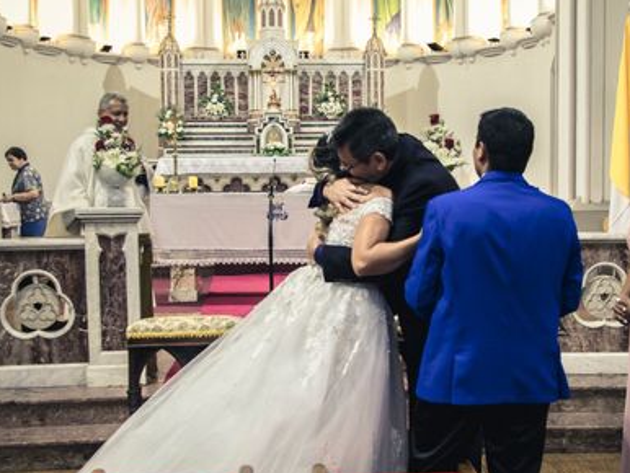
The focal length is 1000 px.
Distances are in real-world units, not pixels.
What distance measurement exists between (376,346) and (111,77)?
12.0 meters

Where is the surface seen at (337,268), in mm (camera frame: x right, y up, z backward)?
(68, -98, -3098)

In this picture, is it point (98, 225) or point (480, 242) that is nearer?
point (480, 242)

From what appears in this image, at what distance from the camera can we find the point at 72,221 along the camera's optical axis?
6440 millimetres

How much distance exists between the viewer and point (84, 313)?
5475 mm

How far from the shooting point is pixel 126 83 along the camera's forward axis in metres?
14.5

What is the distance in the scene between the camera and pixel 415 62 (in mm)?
14833

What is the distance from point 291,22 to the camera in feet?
51.9

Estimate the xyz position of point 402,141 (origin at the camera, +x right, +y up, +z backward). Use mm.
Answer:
(279, 305, -3210)

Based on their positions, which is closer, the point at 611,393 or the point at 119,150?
the point at 611,393

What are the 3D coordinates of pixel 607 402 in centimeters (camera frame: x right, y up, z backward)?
(156, -88, -527)

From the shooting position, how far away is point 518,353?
2.87 metres

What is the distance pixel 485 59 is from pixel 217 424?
1161 centimetres

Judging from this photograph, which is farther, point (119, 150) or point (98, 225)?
point (119, 150)

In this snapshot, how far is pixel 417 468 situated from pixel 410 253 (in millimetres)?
675

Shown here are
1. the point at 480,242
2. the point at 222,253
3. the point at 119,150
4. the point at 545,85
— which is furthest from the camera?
the point at 545,85

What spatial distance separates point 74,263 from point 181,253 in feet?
10.1

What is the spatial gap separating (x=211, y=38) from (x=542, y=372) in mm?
13209

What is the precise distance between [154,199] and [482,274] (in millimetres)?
6099

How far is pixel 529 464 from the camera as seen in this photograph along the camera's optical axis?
300 cm

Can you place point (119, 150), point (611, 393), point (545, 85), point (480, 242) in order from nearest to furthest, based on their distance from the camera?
point (480, 242), point (611, 393), point (119, 150), point (545, 85)

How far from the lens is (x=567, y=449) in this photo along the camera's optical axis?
4991mm

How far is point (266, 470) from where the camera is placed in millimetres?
2966
